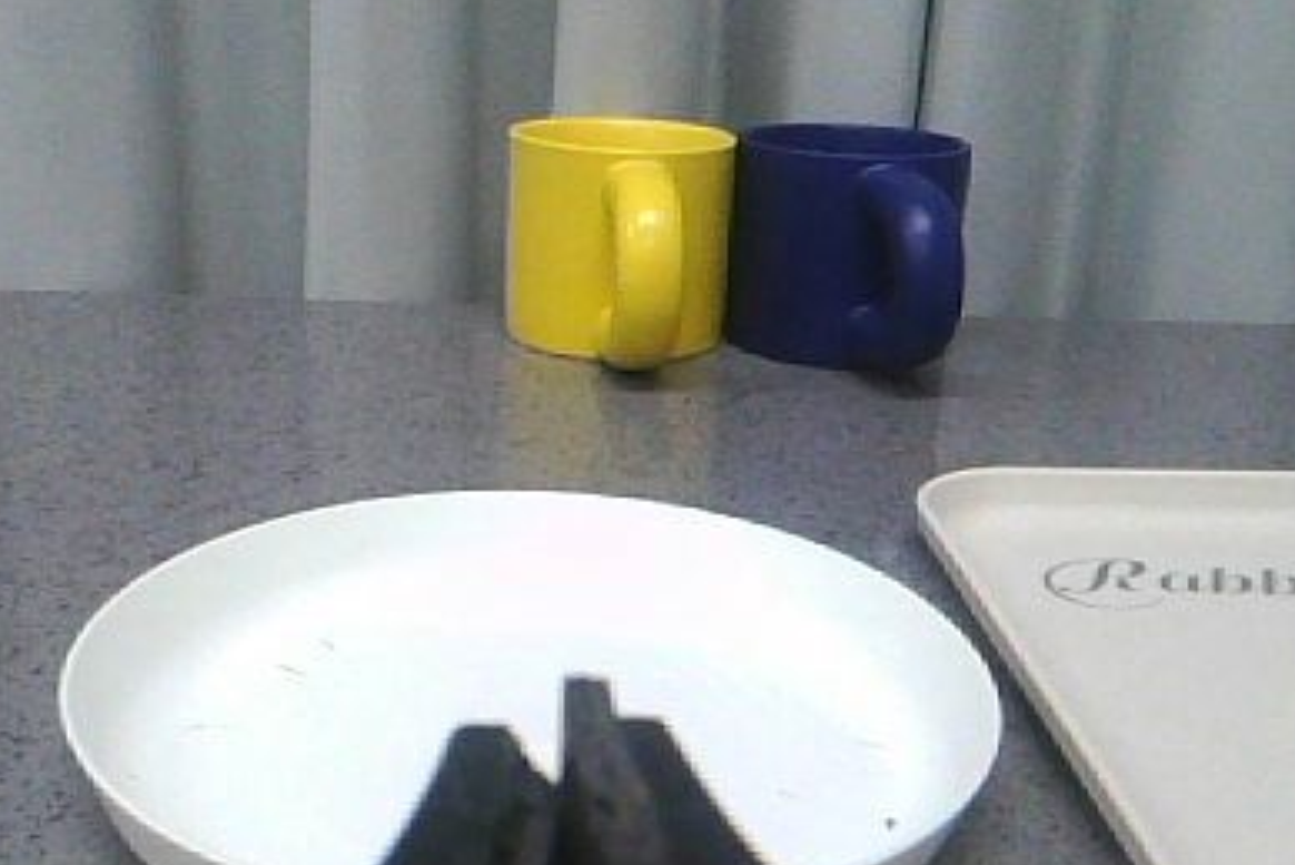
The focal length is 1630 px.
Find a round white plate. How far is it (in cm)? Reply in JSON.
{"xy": [262, 699], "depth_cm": 35.6}
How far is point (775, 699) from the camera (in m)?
0.36
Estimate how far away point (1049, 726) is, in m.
0.33
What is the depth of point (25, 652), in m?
0.38
